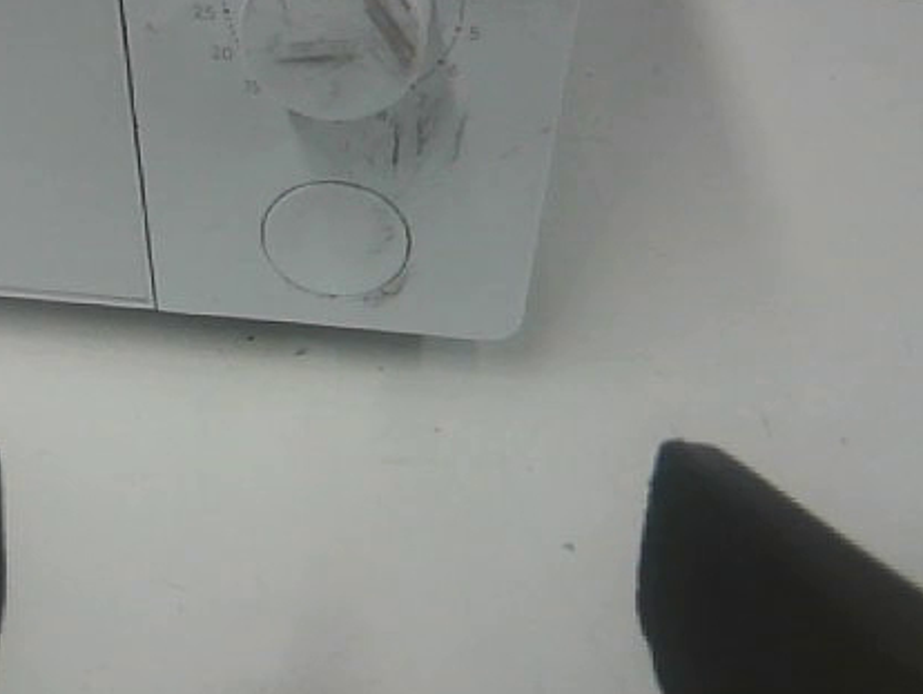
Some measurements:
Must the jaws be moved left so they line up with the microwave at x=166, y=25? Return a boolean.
True
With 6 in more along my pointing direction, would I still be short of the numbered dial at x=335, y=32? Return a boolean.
False
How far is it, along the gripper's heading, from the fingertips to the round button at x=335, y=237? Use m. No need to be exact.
0.14 m.
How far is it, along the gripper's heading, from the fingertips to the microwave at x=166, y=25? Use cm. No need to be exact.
13 cm.
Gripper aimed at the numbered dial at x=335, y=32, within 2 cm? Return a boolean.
False
